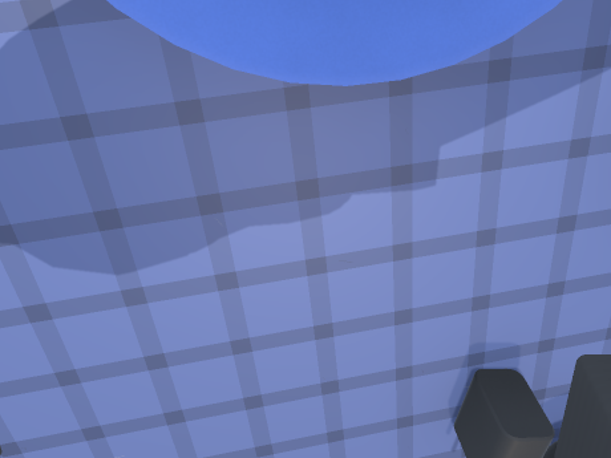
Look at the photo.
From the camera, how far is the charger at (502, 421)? 22.4 centimetres
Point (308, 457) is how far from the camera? 26.3 centimetres
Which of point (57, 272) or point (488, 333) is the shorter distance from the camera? Point (57, 272)
